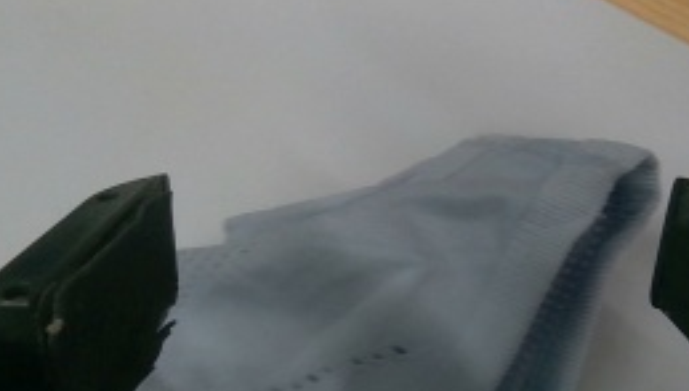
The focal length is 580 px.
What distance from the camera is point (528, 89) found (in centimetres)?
21.8

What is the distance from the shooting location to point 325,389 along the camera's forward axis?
158 millimetres

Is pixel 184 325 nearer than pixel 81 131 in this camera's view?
Yes

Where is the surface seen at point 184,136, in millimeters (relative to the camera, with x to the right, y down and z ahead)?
(-64, -24, 233)

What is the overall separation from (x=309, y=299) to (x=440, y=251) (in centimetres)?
4.1

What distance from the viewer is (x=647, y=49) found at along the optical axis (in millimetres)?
218

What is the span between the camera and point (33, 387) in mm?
63

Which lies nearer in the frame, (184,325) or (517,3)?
(184,325)

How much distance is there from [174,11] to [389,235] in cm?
16.2

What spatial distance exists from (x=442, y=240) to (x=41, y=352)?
0.127 metres

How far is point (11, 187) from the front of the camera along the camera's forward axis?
235 mm

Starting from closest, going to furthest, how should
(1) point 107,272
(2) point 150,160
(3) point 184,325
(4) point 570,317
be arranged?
(1) point 107,272, (4) point 570,317, (3) point 184,325, (2) point 150,160

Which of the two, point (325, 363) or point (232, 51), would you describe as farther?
point (232, 51)

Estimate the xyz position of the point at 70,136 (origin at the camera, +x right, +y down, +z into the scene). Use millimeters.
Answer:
(-114, -25, 242)

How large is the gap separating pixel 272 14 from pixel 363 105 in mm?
68

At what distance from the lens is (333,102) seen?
229 millimetres

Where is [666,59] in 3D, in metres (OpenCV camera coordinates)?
(0.122, -0.052, 0.215)

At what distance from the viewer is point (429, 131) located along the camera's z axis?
0.215 metres

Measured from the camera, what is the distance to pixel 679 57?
21.4cm

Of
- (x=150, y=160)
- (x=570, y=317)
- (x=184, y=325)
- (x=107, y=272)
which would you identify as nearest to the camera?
(x=107, y=272)

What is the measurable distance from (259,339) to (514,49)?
0.486 ft

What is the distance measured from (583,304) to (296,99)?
0.434 ft

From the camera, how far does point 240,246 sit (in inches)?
7.51
